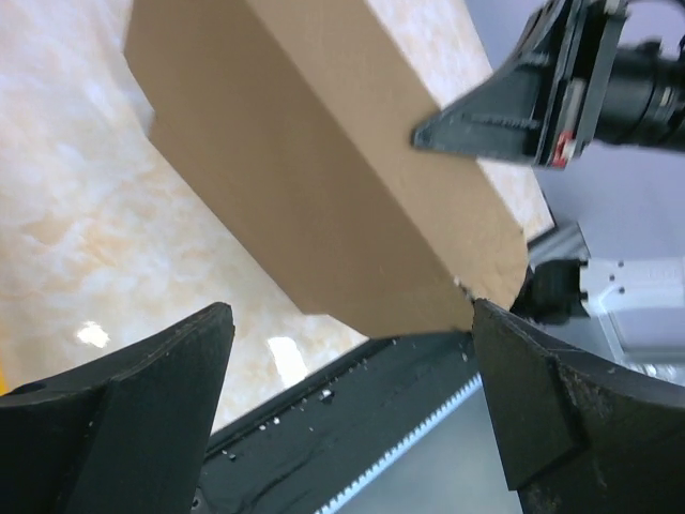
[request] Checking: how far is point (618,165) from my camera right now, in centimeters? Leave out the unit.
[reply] 76.4
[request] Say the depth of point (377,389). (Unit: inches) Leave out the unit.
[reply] 20.8
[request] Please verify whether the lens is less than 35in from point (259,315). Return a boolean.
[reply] True
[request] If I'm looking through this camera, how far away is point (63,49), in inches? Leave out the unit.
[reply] 16.2
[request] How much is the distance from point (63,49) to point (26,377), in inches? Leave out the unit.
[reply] 12.4
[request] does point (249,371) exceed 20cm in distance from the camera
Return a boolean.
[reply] True
